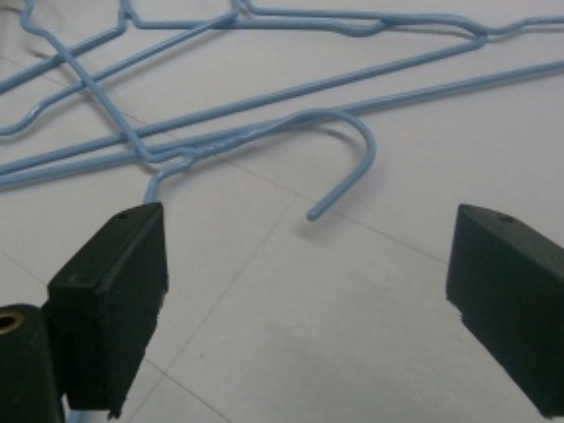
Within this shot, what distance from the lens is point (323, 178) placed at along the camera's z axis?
20.0 centimetres

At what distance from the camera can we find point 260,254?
0.18 m

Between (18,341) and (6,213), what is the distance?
16.5 centimetres

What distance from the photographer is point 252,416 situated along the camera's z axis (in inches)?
5.60

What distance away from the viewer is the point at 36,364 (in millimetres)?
55

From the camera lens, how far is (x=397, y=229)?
181 mm

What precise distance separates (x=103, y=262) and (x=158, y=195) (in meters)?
0.13

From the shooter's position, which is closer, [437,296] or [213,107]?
[437,296]

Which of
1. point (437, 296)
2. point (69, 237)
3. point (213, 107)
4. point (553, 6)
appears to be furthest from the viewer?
point (553, 6)

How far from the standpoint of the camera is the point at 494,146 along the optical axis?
0.20 meters

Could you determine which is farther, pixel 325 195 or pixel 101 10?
pixel 101 10

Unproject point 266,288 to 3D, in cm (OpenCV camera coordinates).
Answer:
(-0.6, 3.0, 16.9)

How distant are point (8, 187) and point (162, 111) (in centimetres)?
8.5

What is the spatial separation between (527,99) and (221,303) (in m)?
0.18

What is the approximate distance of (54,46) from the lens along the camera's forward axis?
248mm

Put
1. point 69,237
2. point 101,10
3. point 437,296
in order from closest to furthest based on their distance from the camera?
point 437,296 < point 69,237 < point 101,10

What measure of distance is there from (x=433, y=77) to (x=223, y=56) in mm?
121

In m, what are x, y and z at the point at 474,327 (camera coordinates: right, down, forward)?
(0.041, 0.025, 0.092)

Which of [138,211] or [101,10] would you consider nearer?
[138,211]

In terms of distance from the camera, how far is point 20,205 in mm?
197

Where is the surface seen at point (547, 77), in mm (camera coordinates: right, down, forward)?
(141, -71, 230)

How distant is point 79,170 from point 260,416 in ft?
0.47

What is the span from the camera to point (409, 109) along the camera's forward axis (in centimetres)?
22.2
